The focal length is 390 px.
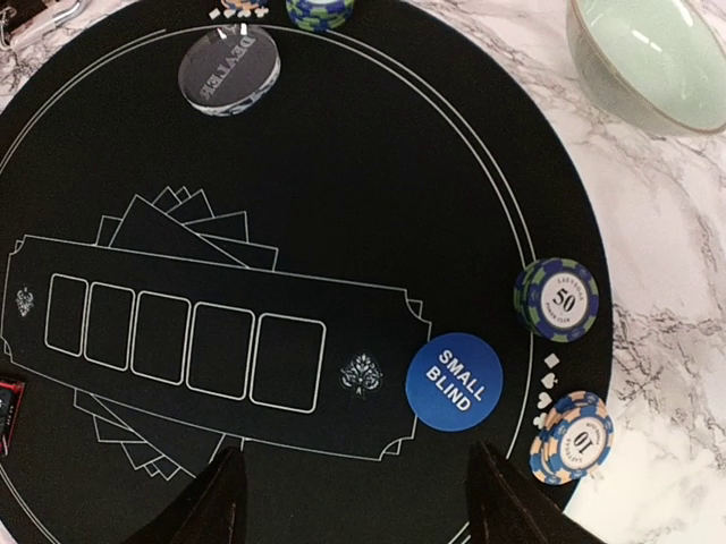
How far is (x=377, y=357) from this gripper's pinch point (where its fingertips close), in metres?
0.092

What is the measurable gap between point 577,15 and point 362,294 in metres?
0.177

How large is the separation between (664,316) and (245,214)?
0.817 ft

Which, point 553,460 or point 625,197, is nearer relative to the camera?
point 553,460

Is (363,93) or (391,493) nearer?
(391,493)

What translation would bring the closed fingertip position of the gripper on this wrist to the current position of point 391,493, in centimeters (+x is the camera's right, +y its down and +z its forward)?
(1.9, 6.3, 8.4)

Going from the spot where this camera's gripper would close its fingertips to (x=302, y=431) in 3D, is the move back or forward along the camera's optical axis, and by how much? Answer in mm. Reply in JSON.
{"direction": "forward", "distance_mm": 88}

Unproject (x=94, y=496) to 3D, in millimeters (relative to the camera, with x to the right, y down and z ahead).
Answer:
(-162, 143, 180)

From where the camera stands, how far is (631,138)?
0.639ft

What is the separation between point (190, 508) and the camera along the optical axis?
2.49 inches

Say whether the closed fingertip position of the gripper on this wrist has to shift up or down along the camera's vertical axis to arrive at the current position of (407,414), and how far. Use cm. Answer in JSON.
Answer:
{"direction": "down", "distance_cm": 1.9}

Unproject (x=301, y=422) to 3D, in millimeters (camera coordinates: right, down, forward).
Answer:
(-26, 75, 182)

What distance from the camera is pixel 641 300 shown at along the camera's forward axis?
0.185 m

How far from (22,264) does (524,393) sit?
314 mm

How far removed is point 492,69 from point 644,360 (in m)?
0.193

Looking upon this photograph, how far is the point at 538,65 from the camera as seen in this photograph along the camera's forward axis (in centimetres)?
20.1

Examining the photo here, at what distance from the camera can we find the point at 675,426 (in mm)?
177

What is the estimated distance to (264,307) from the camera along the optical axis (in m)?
0.188

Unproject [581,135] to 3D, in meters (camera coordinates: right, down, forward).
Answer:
(0.135, -0.079, 0.196)

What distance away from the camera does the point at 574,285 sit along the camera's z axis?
16.8 centimetres

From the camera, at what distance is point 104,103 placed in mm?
204

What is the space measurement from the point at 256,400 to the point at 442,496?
0.355ft

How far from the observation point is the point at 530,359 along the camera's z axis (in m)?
0.182

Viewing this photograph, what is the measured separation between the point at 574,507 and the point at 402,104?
25.1cm
